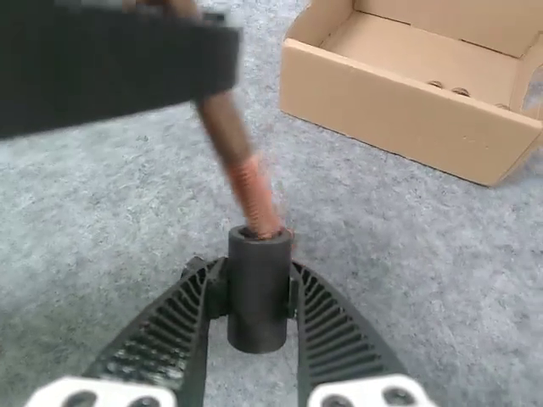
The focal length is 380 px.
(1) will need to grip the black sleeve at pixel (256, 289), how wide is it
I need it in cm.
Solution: 1.9cm, roughly.
